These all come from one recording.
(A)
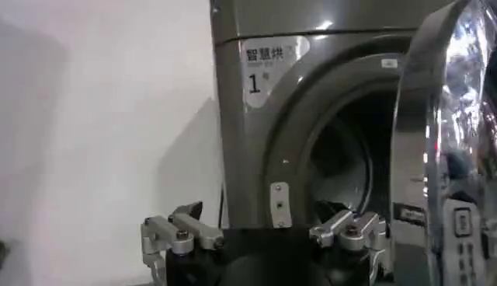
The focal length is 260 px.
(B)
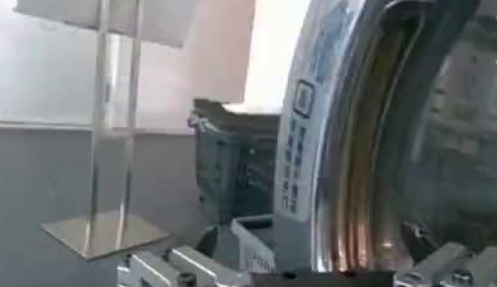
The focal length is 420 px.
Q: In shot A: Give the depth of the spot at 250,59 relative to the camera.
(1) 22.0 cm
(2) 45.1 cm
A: 2
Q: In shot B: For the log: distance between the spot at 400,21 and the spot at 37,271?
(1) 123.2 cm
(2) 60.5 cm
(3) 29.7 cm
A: 1
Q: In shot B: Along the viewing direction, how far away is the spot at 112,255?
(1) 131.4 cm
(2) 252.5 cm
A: 1
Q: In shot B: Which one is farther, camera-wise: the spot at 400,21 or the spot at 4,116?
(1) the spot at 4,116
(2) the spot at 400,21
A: 1
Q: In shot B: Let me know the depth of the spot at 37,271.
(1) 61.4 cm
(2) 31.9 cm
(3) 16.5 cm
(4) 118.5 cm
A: 4
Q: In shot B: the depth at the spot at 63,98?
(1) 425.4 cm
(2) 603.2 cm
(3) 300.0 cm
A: 3
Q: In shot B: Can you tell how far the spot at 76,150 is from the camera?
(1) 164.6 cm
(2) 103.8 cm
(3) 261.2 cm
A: 3
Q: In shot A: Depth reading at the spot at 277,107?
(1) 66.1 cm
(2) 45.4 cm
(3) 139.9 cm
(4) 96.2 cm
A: 2
